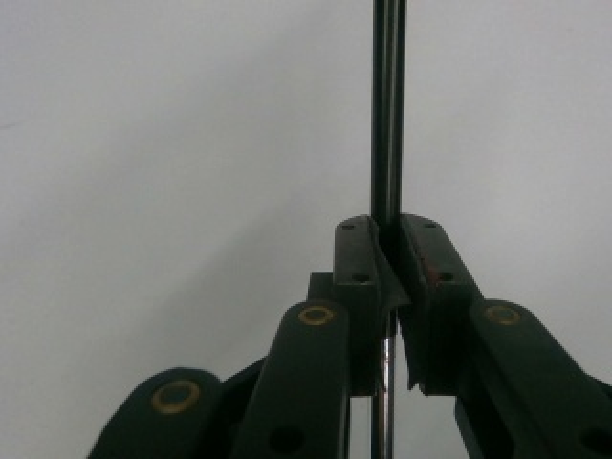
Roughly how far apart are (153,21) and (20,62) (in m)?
0.057

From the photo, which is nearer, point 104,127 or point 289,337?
point 289,337

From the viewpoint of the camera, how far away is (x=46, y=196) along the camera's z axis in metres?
0.180

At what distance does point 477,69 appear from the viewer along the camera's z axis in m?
0.176

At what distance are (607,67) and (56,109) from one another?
24.0cm

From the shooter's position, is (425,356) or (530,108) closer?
(425,356)

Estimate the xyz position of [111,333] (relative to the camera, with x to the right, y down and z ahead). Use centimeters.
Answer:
(-7.8, 4.2, 17.5)

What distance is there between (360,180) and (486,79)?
0.072 meters

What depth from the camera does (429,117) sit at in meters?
0.176

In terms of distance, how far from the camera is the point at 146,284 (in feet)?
0.577

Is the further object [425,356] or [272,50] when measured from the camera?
[272,50]

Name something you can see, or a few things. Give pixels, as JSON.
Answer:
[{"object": "rod", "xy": [389, 94]}]

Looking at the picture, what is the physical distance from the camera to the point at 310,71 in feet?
0.588

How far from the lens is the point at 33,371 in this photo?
0.175 m

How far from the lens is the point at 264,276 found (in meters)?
0.174

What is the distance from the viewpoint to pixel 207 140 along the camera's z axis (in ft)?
0.587

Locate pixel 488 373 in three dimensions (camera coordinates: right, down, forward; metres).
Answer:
(0.028, 0.022, 0.062)
